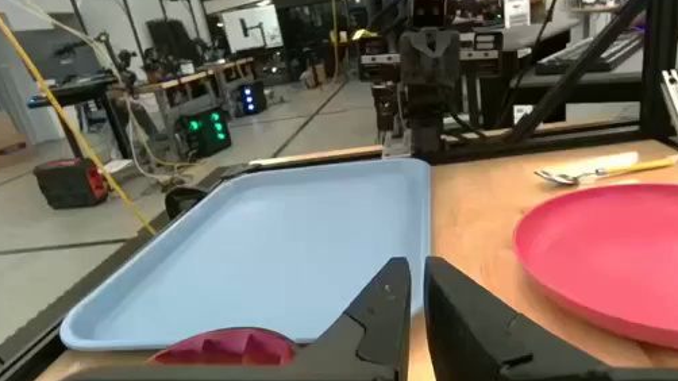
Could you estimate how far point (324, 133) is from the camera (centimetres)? It's 475.9 centimetres away.
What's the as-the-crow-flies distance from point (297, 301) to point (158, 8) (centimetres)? Somewhere around 623.7 centimetres.
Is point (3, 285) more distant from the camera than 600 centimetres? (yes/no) No
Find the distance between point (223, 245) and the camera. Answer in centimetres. Point (223, 245) sits about 58.6 centimetres away.
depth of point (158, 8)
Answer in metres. It's about 5.751 metres away.
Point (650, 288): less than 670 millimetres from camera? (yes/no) Yes
